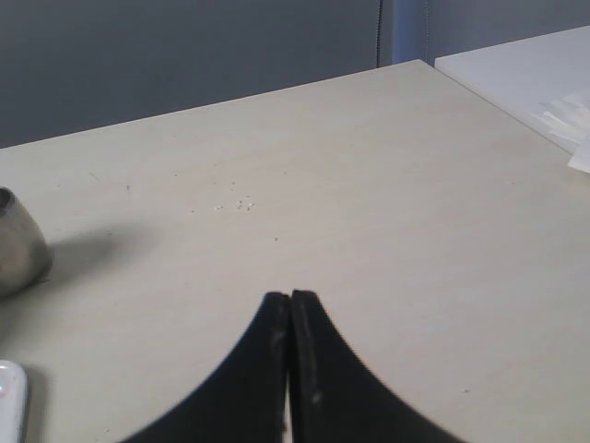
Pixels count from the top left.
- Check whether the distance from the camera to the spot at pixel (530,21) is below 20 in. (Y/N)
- N
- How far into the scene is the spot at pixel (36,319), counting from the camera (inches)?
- 14.5 in
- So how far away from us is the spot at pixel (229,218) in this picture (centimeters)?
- 44.5 cm
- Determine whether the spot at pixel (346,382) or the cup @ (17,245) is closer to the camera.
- the spot at pixel (346,382)
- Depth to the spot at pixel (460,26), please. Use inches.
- 39.0 in
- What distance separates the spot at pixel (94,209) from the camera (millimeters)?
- 485 mm
